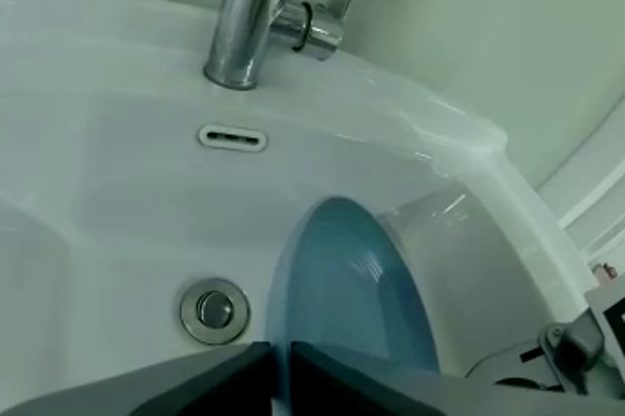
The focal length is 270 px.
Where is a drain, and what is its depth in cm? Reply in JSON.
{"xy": [213, 307], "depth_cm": 23.7}
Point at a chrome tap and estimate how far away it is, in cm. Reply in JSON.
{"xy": [258, 17], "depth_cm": 17.7}
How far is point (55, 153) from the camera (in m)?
0.173
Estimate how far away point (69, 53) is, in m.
0.170
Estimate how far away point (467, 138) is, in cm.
38.8
